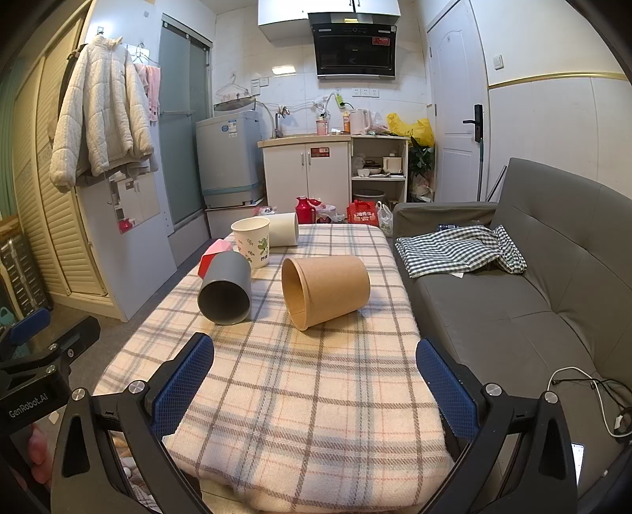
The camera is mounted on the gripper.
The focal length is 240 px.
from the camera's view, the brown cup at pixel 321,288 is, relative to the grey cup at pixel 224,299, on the right.
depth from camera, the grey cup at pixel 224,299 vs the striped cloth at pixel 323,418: farther
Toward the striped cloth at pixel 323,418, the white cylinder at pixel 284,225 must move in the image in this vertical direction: down.
